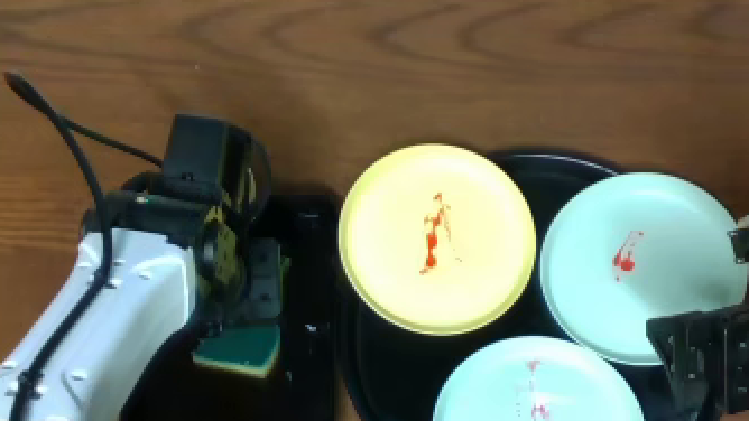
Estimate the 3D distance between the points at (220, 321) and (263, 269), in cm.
5.2
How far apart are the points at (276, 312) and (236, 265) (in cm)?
6.6
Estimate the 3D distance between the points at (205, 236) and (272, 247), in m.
0.175
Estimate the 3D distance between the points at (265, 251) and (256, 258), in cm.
0.9
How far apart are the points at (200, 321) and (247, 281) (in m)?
0.051
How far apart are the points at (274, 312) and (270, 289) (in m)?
0.018
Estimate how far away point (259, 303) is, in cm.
80.1
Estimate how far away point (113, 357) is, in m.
0.524
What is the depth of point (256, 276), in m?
0.804
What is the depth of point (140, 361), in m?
0.568
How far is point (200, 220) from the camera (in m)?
0.624
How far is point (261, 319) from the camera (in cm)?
80.0
